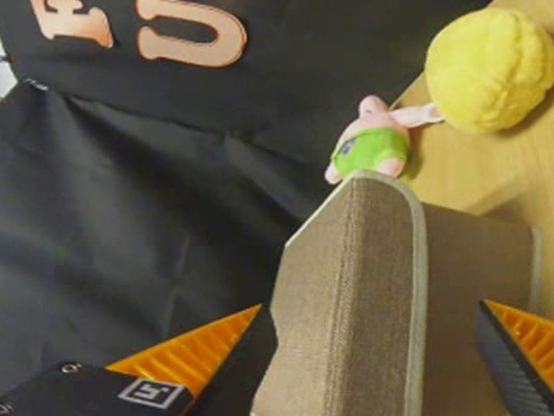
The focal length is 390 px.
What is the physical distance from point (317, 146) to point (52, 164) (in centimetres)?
82.1

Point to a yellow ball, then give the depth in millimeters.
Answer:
(493, 68), 284 millimeters

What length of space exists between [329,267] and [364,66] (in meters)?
0.72

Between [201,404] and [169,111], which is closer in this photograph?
[201,404]

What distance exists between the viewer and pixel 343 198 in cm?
28.1

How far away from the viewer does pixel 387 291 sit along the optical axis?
23.1cm

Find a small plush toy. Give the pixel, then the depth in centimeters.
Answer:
(372, 141), 55.2 centimeters

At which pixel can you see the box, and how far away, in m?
(363,317), 0.220 m

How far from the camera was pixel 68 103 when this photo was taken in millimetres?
1119

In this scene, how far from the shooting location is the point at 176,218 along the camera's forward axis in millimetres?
1124

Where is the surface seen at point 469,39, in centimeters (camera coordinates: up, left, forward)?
(18.2, -17.3, 30.4)

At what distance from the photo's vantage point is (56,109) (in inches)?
43.44

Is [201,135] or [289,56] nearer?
[289,56]

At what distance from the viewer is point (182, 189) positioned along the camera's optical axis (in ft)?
3.83

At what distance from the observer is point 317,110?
1.01m

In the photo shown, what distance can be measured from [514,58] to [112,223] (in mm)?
1057

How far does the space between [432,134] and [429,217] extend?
33.8 centimetres

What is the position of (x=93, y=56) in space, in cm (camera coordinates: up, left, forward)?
(46.7, 55.7, 97.2)

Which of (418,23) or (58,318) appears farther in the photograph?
(58,318)

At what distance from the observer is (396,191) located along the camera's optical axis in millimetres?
266
